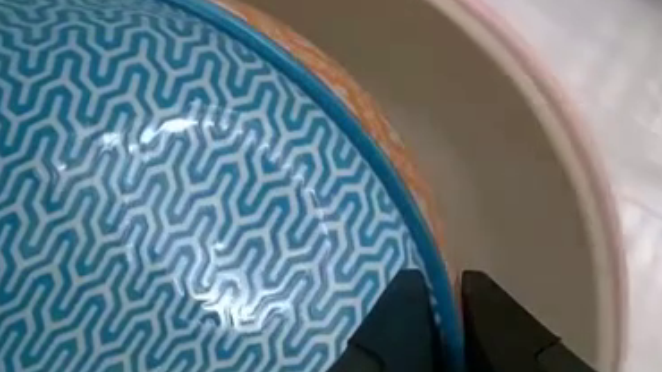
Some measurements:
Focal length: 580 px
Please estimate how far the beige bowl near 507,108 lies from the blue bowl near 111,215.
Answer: That's roughly 145 millimeters.
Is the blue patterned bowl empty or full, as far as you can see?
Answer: Empty
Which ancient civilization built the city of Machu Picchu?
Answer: Machu Picchu was built by the Inca in the fifteenth century.
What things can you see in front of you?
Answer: I see a blue and white patterned bowl, an orange patterned rim just beneath it, a larger beige bowl, a pale surface and my dark gripper fingers.
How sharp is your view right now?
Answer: Somewhat soft and blurry
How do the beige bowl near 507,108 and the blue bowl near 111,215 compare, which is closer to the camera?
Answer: the blue bowl
